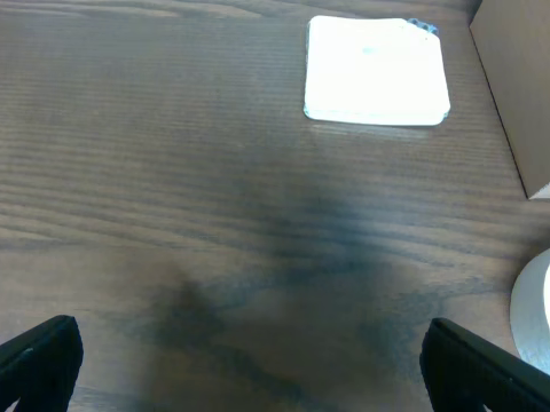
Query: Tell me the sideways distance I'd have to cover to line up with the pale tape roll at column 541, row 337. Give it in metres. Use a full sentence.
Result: Lining my fingers up with the pale tape roll at column 541, row 337 takes a sideways move of 0.115 m right.
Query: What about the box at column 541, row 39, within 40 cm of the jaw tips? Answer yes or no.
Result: Yes.
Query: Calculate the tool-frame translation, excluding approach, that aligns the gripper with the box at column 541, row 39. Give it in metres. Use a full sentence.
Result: To center the box at column 541, row 39 on the tool axis, the gripper moves 0.145 m right and 0.066 m up.
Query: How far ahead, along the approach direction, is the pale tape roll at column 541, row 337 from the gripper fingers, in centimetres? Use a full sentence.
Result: Only counting the approach direction, the pale tape roll at column 541, row 337 is forward of the fingertip plane by 3.6 cm.
